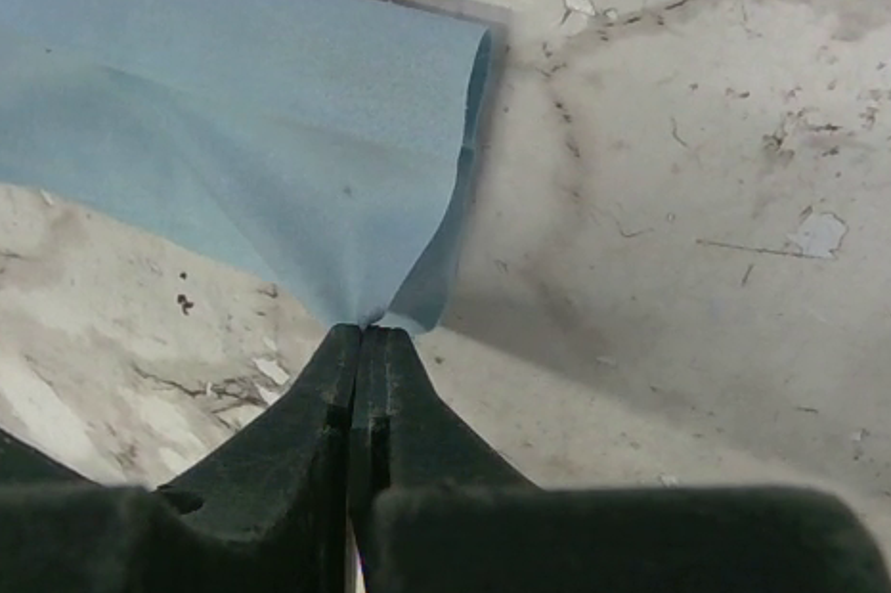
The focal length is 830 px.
side-to-side offset of the light blue cloth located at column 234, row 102 from fingertips
A rough figure will do. Tell me briefly. Answer: Maybe 24 mm to the left.
How far ahead, along the approach direction, is the light blue cloth from the gripper fingers? A rough figure will do. Tell me briefly. Answer: About 34 mm along the axis.
